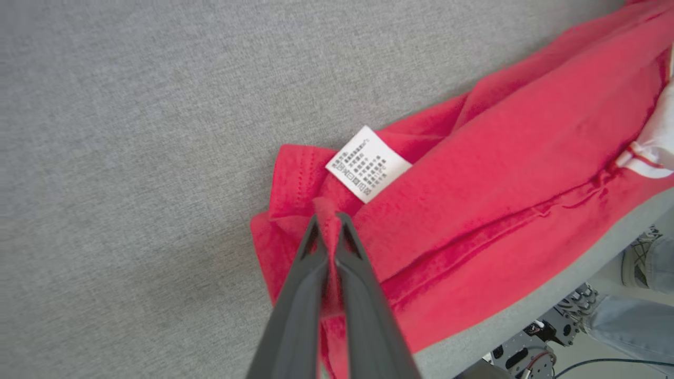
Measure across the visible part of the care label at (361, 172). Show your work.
Physical size ~ 3.1 cm
Edge pixels: (347, 187), (387, 145)
Apparent size = sqrt((387 - 347)**2 + (187 - 145)**2) = 58 px
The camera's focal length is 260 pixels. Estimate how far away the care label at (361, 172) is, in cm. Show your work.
Depth = focal length * physical size / apparent size = 260 * 3.1 / 58 = 13.9 cm
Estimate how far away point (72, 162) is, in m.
0.116
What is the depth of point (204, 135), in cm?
13.0
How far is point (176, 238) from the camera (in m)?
0.129
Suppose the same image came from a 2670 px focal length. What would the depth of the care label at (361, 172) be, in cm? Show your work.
Depth = focal length * physical size / apparent size = 2670 * 3.1 / 58 = 142.7 cm
